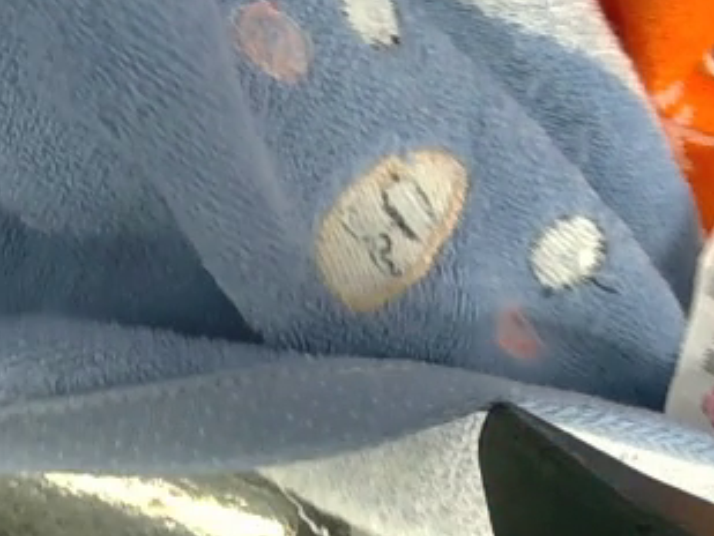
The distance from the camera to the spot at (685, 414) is 18.6 cm.
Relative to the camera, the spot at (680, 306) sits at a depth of 18.4 cm.
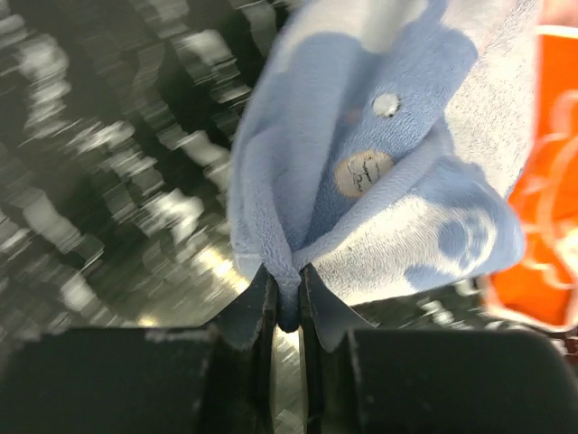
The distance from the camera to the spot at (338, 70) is 18.1 cm.
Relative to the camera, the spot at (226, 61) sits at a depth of 25.9 cm.
